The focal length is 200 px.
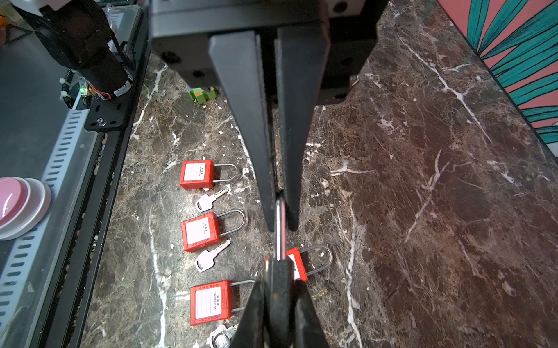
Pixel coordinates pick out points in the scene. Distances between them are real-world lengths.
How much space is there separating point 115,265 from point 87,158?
7.42 inches

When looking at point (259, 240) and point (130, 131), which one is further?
point (130, 131)

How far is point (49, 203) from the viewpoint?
0.299m

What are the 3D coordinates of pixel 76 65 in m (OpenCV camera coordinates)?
(-0.312, -0.167, 0.307)

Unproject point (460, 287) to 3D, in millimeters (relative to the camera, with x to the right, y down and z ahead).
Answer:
(235, 130, 250)

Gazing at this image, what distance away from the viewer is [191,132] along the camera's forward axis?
0.356 metres

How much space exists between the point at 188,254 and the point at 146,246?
63mm

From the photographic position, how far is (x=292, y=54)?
0.076m

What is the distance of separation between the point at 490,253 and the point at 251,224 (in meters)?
0.328

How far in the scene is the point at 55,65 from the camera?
0.428m

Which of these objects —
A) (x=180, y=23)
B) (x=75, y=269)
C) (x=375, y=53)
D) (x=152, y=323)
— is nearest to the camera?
(x=180, y=23)

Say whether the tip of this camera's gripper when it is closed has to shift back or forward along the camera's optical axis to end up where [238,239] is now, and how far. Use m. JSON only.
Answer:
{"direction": "forward", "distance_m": 0.187}

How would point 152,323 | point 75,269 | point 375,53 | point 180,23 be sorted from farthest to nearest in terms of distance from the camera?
point 375,53
point 75,269
point 152,323
point 180,23

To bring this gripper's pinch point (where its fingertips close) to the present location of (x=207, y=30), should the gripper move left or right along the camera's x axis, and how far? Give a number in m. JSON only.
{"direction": "left", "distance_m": 0.025}

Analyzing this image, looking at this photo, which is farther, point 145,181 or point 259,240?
point 145,181

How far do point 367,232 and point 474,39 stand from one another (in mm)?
526

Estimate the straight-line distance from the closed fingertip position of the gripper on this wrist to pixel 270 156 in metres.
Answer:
0.060

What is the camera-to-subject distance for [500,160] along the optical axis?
31.9 centimetres

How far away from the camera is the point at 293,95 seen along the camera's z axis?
0.079m

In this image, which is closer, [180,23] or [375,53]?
[180,23]

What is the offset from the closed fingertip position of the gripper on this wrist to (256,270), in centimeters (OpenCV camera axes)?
(-2.7, 6.5, 17.1)

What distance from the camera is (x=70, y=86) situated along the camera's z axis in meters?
0.394

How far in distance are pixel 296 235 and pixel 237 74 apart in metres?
0.237

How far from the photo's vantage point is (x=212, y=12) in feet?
0.247

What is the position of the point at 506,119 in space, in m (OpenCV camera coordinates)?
(0.409, -0.100, 0.349)

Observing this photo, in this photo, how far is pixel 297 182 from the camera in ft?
0.290

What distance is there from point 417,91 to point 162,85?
50.9 cm
